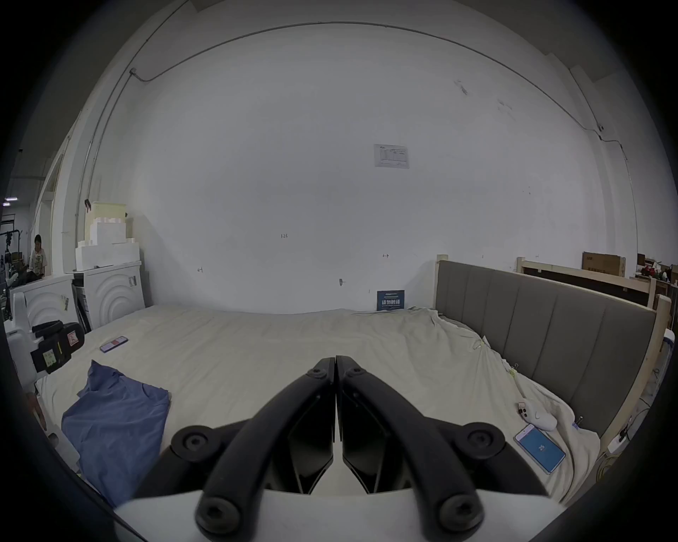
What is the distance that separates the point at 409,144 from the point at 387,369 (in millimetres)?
1302

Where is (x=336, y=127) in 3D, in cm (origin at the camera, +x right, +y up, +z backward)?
(-2.1, 92.9, -108.0)

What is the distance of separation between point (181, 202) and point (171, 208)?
0.395 ft

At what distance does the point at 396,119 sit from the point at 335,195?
0.71 meters

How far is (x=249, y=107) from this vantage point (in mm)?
1031

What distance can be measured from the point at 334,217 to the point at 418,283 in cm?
66.7

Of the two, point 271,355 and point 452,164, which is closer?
point 271,355

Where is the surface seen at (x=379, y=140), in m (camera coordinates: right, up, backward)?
(0.255, 0.838, -1.098)

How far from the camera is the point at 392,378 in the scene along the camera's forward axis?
528mm

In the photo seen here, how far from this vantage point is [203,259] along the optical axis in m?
1.18

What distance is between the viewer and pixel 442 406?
385 mm

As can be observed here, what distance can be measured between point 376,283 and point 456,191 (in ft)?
2.74

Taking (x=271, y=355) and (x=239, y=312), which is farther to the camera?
(x=239, y=312)

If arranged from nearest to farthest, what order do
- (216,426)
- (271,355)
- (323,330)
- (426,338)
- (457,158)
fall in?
(216,426)
(271,355)
(426,338)
(323,330)
(457,158)

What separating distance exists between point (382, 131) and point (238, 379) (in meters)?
1.50

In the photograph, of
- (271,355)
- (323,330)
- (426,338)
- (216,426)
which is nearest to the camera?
(216,426)

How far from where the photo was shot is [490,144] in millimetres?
1087

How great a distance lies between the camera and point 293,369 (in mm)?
587

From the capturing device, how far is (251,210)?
114.6cm

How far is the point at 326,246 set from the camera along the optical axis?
1.19 meters

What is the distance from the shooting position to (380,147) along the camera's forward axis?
3.623 ft

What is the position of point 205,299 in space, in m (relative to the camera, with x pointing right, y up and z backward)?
(-0.952, -0.200, -1.216)
